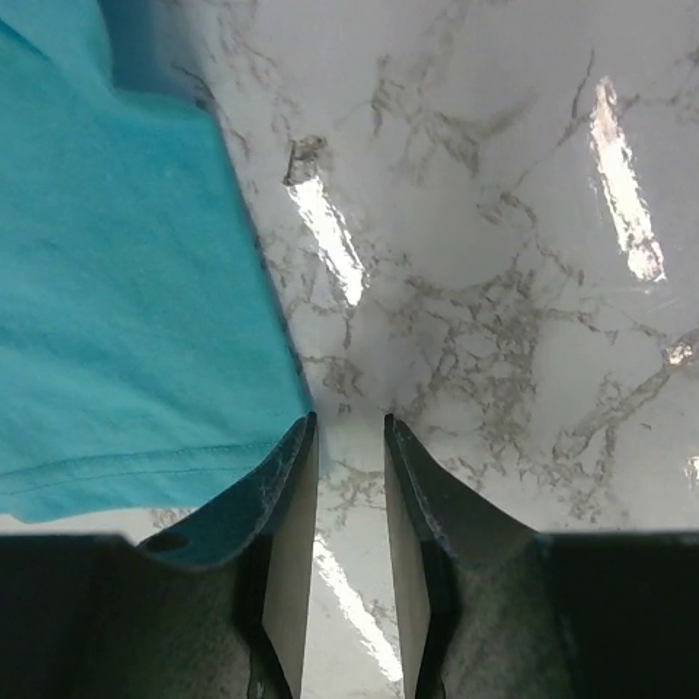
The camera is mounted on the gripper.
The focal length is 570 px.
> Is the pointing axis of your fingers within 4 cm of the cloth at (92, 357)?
no
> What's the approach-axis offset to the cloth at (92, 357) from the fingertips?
~24 mm
